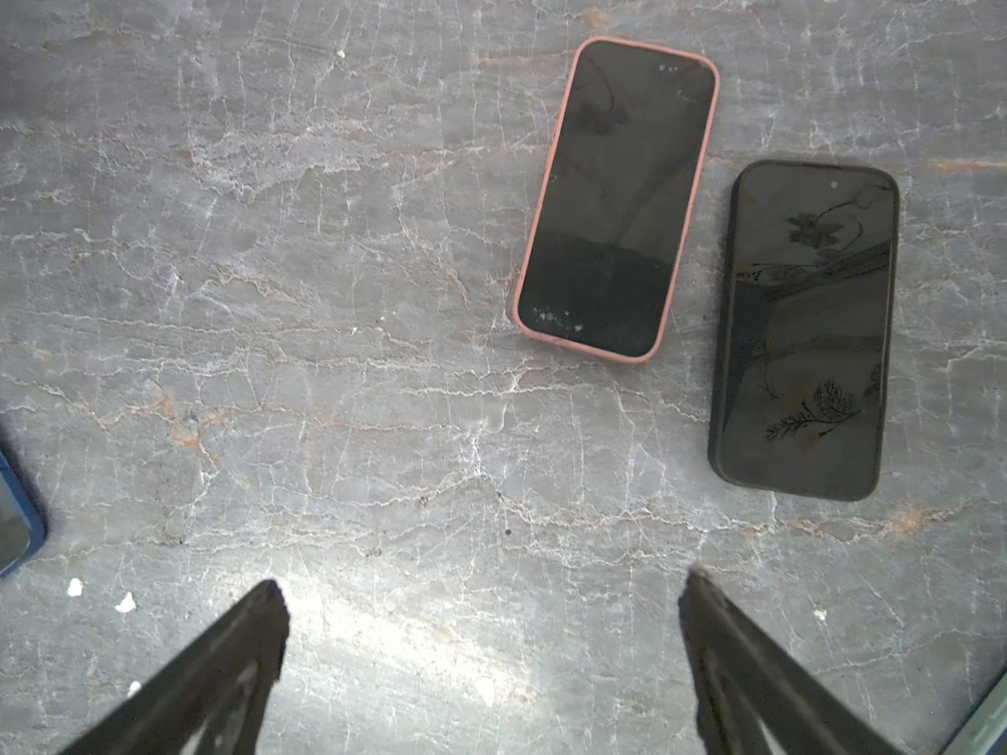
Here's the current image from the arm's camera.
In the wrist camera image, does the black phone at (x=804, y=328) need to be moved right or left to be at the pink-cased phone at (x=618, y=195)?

left

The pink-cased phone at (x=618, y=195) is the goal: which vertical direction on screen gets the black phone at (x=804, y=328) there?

up

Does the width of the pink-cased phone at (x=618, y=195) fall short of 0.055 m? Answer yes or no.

No.

